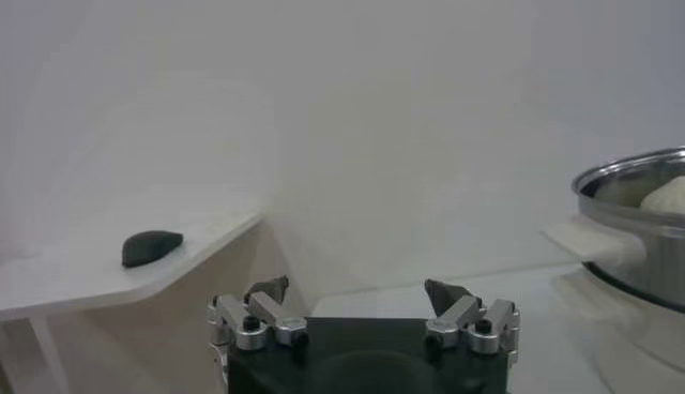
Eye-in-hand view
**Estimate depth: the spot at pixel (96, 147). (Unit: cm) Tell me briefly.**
Approximately 72.6 cm.

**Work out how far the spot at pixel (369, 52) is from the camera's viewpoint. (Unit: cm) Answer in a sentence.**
The spot at pixel (369, 52) sits about 62.1 cm away.

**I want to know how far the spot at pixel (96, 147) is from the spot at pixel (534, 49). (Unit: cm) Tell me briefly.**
Estimated: 86.0 cm.

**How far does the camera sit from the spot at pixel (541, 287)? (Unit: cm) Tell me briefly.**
59.5 cm or so.

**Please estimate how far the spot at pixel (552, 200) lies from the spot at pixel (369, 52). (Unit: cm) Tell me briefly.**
About 42.7 cm apart.

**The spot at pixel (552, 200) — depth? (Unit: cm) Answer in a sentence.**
The spot at pixel (552, 200) sits about 64.2 cm away.

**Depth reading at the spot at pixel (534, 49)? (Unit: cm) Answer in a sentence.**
It's roughly 58.9 cm from the lens.

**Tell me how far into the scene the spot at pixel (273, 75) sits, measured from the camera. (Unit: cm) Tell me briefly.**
Around 65.1 cm.

